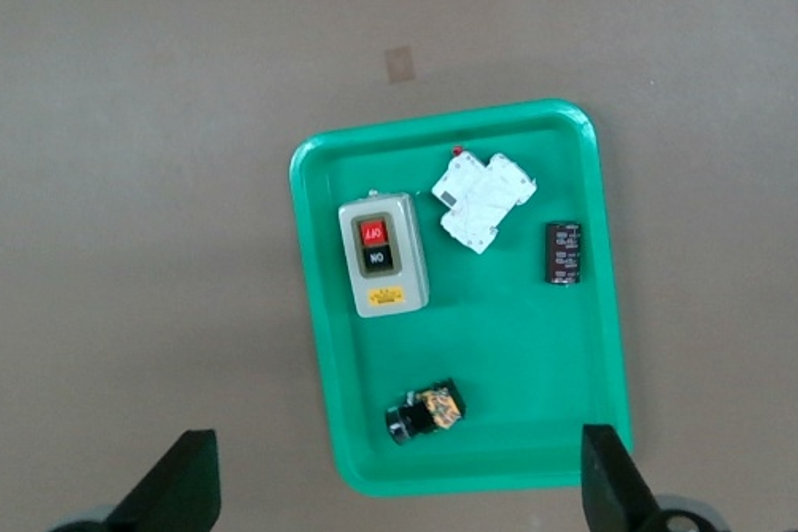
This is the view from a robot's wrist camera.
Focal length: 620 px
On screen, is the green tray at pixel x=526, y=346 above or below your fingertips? above
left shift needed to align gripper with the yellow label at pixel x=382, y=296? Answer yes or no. yes
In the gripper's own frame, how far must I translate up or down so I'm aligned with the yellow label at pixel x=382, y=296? down 0.042 m
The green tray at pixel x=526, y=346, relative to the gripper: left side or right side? right
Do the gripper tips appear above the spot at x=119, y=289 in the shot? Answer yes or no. no
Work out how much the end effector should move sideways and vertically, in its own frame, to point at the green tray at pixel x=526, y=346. right 0.086 m; down 0.097 m
